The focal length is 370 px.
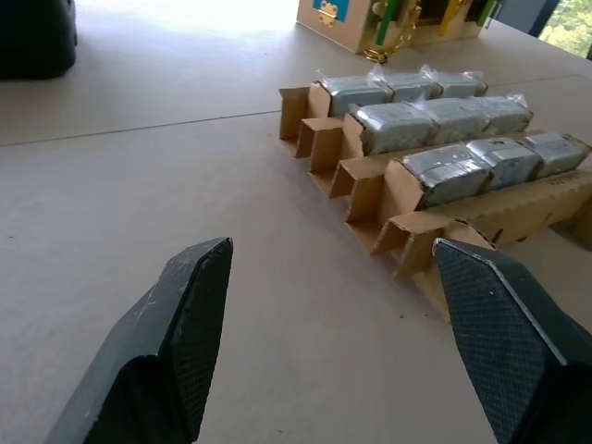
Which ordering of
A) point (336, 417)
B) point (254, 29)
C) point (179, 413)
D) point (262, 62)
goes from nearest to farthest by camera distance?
point (179, 413)
point (336, 417)
point (262, 62)
point (254, 29)

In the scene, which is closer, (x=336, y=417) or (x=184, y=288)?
(x=184, y=288)

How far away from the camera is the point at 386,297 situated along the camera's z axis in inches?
7.61

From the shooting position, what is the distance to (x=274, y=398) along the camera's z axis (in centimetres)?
14.6

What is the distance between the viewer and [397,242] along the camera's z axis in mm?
204

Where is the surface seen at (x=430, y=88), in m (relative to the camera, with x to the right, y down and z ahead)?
(0.102, -0.104, 0.277)

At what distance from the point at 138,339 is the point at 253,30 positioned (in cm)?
47.2

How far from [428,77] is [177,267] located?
27.6 cm

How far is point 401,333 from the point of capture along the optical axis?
7.00 inches

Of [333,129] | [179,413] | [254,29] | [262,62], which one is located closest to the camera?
[179,413]

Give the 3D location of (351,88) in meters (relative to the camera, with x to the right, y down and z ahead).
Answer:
(0.039, -0.094, 0.251)

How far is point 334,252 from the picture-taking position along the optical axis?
21.0 centimetres

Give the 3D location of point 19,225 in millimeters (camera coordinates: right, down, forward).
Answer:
(-135, 0, 179)

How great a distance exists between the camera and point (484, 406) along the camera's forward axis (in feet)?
0.254

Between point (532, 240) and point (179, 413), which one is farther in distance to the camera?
point (532, 240)

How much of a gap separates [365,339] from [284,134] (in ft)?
0.560

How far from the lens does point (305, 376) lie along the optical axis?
155mm

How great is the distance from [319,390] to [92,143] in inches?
7.99

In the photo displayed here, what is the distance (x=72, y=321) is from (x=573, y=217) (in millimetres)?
308

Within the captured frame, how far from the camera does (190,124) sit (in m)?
0.279

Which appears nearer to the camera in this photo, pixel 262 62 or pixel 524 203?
pixel 524 203

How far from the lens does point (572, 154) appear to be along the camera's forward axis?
9.49 inches

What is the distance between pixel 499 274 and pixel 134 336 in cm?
7.0
